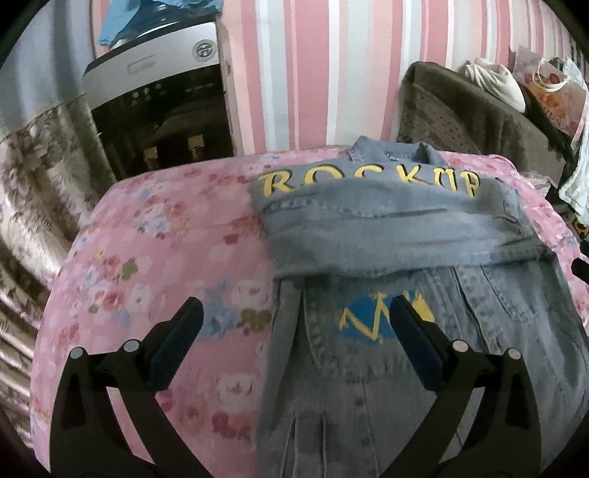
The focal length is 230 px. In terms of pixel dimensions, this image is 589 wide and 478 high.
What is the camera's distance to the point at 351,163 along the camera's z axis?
274mm

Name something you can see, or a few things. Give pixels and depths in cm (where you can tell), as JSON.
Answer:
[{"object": "pink floral bedspread", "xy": [154, 257], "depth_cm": 22.1}, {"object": "light blue denim jacket", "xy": [405, 234], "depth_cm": 19.2}, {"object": "brown covered sofa", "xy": [478, 121]}, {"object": "striped pink wall", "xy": [313, 72], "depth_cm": 63.4}, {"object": "floral curtain", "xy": [41, 173]}]

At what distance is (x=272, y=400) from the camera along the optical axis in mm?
109

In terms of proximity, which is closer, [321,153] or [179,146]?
[321,153]

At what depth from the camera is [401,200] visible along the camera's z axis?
22.4 centimetres

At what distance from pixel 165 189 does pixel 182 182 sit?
3.1cm

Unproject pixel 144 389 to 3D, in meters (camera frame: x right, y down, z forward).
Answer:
(-0.043, 0.044, 0.043)

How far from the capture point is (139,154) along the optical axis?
0.476 meters

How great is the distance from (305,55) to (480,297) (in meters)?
0.799

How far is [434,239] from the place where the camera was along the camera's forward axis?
19.0 cm

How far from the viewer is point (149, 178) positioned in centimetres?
34.8

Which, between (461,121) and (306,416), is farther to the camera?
(461,121)

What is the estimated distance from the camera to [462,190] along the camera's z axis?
237 millimetres

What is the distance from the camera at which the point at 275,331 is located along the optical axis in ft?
0.477

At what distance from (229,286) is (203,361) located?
2.87 inches

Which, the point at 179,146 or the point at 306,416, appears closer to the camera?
the point at 306,416

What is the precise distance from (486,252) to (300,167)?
0.777 feet

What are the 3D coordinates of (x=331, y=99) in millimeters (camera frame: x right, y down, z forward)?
(135, -495, 713)
